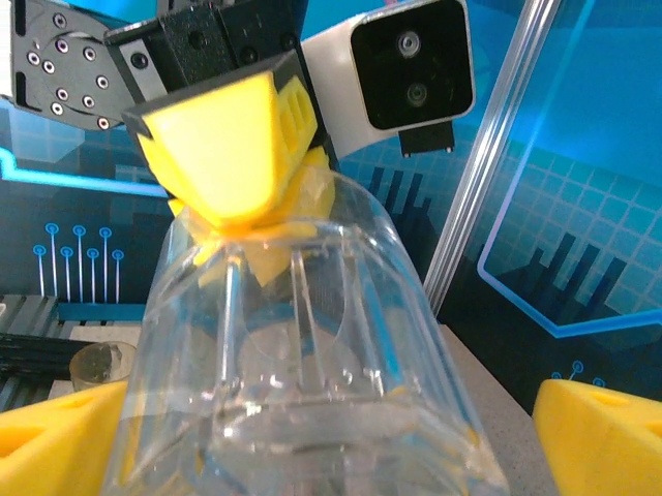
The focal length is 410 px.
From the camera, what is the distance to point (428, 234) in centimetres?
85.6

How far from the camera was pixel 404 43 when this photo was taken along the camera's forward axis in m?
0.15

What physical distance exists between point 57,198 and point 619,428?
71.8cm

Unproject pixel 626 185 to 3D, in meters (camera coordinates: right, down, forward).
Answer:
(0.412, -0.094, 0.562)

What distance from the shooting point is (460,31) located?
14.5cm

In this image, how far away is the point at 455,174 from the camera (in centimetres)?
80.8

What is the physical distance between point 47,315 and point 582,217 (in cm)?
84.4

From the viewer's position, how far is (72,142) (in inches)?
22.74

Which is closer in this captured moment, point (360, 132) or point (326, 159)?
point (326, 159)

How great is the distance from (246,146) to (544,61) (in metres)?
0.78

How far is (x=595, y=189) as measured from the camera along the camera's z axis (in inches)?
23.70

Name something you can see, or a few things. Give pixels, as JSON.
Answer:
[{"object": "cup", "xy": [310, 362]}]

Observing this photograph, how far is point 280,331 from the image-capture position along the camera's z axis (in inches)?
2.69

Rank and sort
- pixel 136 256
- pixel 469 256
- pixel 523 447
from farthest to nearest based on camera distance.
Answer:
pixel 469 256
pixel 136 256
pixel 523 447

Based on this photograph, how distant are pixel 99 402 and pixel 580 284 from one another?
68.4cm

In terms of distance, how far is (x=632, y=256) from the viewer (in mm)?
549

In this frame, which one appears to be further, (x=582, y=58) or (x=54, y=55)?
(x=582, y=58)

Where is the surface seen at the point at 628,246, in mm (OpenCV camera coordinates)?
(409, -8, 554)
